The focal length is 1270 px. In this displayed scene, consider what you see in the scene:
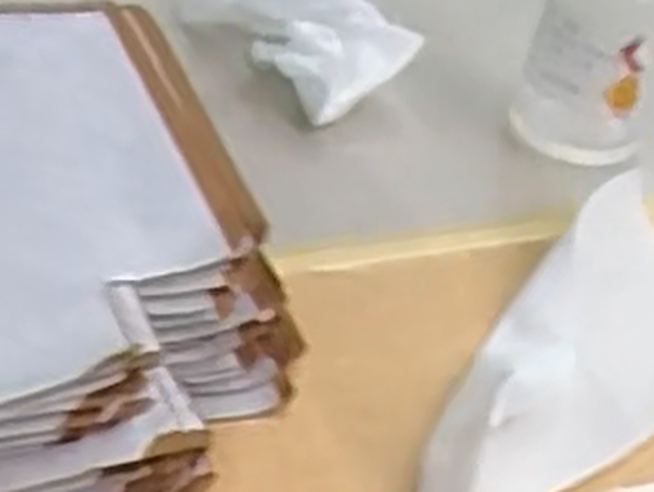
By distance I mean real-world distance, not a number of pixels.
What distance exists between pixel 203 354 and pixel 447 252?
14.7 centimetres

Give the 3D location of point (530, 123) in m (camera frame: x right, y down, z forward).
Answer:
(0.102, -0.061, 0.650)

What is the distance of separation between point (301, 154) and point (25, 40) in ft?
0.473

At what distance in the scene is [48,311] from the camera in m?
0.410

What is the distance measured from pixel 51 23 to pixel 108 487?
9.71 inches

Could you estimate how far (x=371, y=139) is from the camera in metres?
0.629

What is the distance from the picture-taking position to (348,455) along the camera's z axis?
17.97 inches

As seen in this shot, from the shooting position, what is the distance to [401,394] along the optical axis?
48.1cm

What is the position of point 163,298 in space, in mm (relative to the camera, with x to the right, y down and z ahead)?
(-56, 18, 433)

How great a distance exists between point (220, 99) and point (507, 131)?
0.502 feet

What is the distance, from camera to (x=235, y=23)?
26.29 inches

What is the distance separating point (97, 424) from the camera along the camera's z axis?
15.33 inches

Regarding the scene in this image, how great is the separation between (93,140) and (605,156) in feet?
0.851

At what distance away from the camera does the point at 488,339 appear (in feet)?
1.675

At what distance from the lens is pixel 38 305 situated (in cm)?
41.1

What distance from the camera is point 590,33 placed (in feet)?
1.951

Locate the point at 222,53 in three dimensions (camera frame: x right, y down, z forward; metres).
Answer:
(-0.054, -0.097, 0.661)
